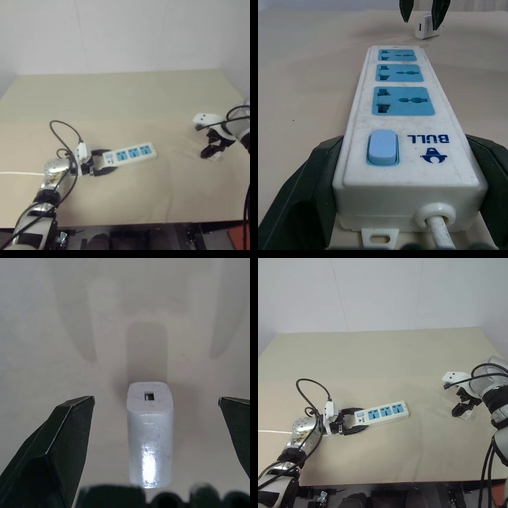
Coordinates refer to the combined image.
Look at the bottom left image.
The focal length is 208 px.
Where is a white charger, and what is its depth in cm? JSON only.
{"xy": [150, 432], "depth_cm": 9.9}
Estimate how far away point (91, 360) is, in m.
0.128
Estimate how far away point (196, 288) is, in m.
0.111
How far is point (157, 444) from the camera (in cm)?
10.2
